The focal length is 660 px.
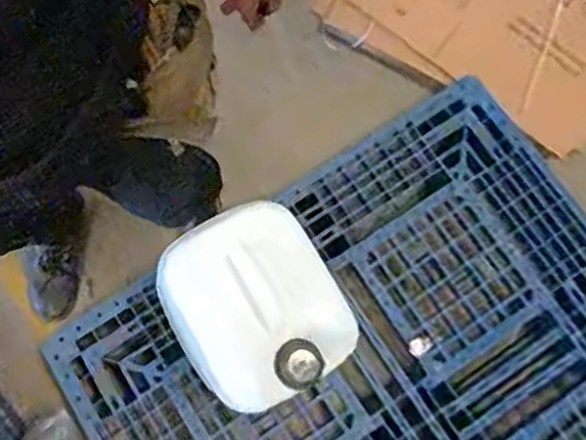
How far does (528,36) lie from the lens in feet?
5.26

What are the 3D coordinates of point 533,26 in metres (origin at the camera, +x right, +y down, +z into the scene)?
(0.541, -0.451, 1.608)

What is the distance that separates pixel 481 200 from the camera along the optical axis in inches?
57.84

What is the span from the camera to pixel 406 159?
1467 mm

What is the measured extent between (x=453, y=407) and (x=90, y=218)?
0.81 meters

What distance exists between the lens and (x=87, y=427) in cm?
124.5

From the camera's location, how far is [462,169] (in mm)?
1474

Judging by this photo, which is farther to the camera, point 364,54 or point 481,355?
point 364,54

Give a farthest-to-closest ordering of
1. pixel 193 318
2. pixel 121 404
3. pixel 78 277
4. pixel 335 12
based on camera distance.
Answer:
pixel 335 12 > pixel 78 277 > pixel 121 404 > pixel 193 318

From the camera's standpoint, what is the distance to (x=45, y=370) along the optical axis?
134.5 cm

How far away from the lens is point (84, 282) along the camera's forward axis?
1.39 metres

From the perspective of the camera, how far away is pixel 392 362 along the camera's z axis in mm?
1383

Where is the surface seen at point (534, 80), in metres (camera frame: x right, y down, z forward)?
(0.537, -0.324, 1.609)

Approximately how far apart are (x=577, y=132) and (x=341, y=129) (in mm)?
537

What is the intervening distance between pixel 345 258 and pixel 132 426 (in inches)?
20.59

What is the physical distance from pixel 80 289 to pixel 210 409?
1.199 feet

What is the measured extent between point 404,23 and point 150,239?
2.513 feet

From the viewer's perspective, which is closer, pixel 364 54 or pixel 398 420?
pixel 398 420

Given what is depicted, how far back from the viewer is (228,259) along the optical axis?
0.97 m

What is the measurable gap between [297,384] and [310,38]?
3.071ft

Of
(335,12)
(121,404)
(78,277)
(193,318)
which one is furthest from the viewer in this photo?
(335,12)

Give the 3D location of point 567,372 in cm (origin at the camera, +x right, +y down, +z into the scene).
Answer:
(50.6, 28.1, 143.8)

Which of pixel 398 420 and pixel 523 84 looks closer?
pixel 398 420
